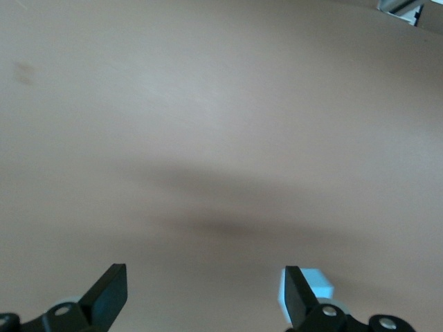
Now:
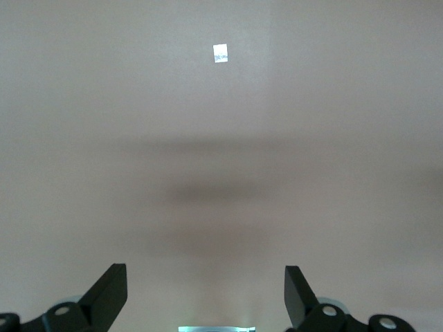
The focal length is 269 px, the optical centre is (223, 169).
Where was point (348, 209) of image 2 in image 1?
[165, 304]
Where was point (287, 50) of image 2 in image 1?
[104, 95]
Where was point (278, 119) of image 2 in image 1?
[84, 174]
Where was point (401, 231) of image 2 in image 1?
out of view
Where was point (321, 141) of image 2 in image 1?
[136, 213]
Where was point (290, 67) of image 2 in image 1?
[105, 116]
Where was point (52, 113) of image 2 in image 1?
out of view
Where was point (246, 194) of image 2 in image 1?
[32, 260]
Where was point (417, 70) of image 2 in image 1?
[256, 156]
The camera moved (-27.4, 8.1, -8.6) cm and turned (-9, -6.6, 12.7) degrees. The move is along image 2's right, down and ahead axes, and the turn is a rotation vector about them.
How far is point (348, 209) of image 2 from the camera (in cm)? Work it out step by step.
In image 1: (165, 304)
Lens distortion: small
Corrected for the turn = (165, 304) rotated by (9, 6.6, -12.7) degrees = (223, 259)
Disparity in x = 223 - 348 = -125 px
Pixels from centre = 223 - 223 = 0 px
Depth = (focal length · move right - pixels from centre · move ahead) / disparity = (269 · (-27.4) - 0 · (-8.6)) / (-125) = (-7370.6 - 0) / (-125) = -7370.6 / (-125) = 59.0 cm
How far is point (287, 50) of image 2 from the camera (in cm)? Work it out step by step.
In image 1: (104, 95)
Lens distortion: small
Corrected for the turn = (104, 95) rotated by (9, 6.6, -12.7) degrees = (117, 78)
Disparity in x = 117 - 287 = -170 px
Pixels from centre = 117 - 223 = -106 px
Depth = (focal length · move right - pixels from centre · move ahead) / disparity = (269 · (-27.4) - (-106) · (-8.6)) / (-170) = (-7370.6 - 911.6) / (-170) = -8282.2 / (-170) = 48.7 cm
